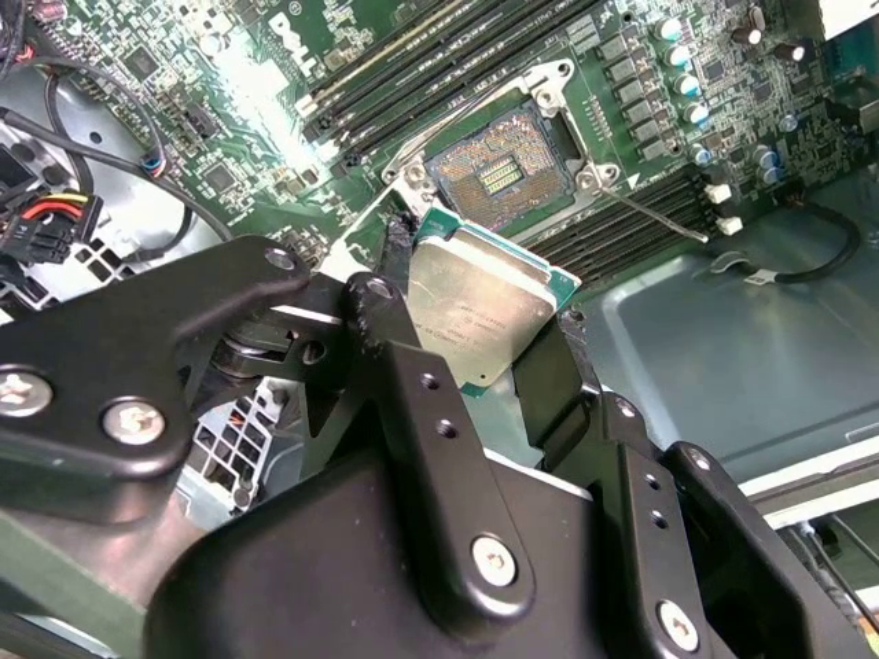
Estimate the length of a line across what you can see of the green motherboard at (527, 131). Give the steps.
Real size ~ 32.8 cm
Endpoints: (162, 131), (845, 131)
Size in pixels = 845 - 162 = 683 px
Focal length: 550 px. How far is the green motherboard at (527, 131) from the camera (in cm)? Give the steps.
Depth = focal length * real size / size in pixels = 550 * 32.8 / 683 = 26.4 cm
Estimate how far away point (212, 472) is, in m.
0.295
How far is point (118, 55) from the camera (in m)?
0.241
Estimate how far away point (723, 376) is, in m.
0.232
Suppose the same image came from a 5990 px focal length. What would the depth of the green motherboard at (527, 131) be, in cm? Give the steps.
Depth = focal length * real size / size in pixels = 5990 * 32.8 / 683 = 287.7 cm
